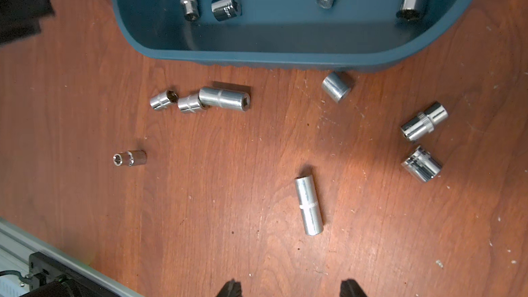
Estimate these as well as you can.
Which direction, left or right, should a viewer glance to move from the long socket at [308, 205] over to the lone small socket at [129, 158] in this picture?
Left
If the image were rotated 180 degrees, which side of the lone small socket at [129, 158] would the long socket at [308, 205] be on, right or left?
Left
